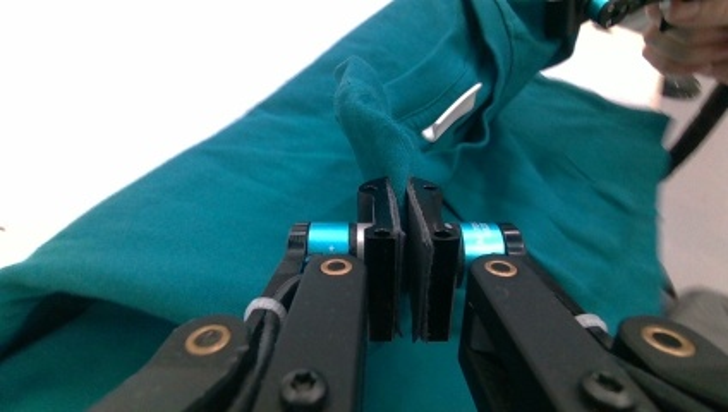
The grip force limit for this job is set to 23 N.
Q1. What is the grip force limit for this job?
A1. 23 N

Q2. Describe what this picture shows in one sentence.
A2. A black gripper with shiny blue parts pinches a fold of teal fabric over a white surface, with part of another gripper and a hand at the upper right.

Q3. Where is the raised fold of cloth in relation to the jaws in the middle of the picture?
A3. Between the jaw tips

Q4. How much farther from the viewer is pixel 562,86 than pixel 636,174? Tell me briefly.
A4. About 6.3 cm.

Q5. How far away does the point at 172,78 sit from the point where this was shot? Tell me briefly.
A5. Estimated at 25.7 cm.

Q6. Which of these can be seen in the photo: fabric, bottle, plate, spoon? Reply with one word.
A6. Fabric

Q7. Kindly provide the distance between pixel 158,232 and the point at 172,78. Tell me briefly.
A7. Best guess: 14.6 cm.

